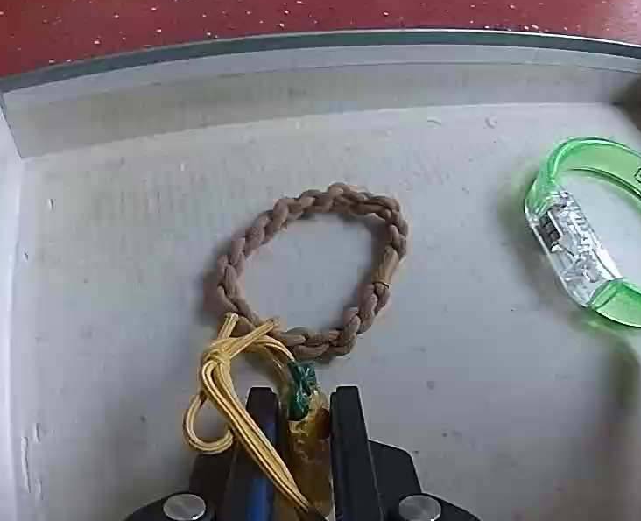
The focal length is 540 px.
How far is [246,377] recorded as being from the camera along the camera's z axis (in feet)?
0.445

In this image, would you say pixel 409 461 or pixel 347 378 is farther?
pixel 347 378

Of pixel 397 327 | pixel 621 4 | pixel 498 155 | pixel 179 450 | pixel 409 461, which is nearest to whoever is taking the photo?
pixel 409 461

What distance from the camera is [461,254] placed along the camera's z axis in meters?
0.163

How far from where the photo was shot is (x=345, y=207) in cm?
16.7

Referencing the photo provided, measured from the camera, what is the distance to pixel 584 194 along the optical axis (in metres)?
0.186

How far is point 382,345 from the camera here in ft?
0.471

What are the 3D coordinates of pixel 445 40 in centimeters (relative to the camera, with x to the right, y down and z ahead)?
(4.5, -7.9, 18.1)

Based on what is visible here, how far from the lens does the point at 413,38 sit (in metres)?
0.177

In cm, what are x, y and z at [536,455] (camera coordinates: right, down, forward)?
(5.8, 5.2, 13.0)

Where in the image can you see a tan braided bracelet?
(394, 228)

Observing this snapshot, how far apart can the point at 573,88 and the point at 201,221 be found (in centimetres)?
16.9

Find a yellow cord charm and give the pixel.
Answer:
(310, 430)

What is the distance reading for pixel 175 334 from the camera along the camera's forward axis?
140mm

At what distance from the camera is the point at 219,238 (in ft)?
0.517

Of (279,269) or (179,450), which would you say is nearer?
(179,450)

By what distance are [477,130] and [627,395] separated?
111 mm

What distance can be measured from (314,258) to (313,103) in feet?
0.207
